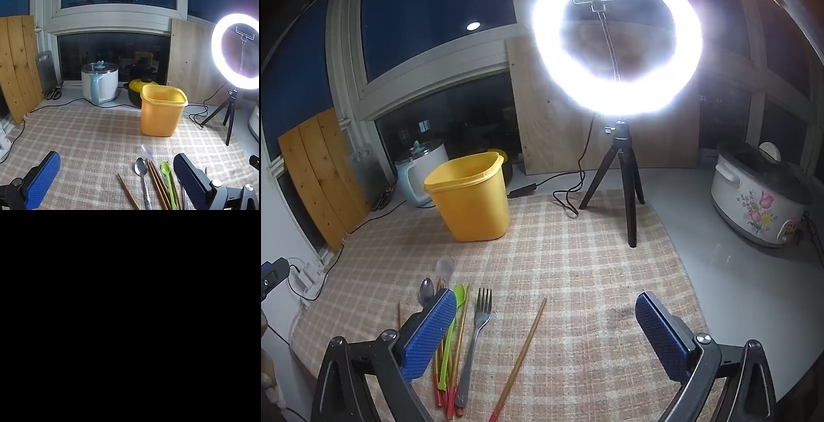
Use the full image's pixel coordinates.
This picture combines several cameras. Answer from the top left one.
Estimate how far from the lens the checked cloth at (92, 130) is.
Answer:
I'd say 46.0 cm.
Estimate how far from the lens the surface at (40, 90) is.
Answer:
I'd say 58.6 cm.
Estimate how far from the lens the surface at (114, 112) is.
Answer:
I'd say 56.3 cm.
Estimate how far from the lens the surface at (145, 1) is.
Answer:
I'd say 53.4 cm.
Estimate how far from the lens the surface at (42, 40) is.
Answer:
I'd say 57.5 cm.
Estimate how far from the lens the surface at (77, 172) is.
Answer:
I'd say 30.9 cm.
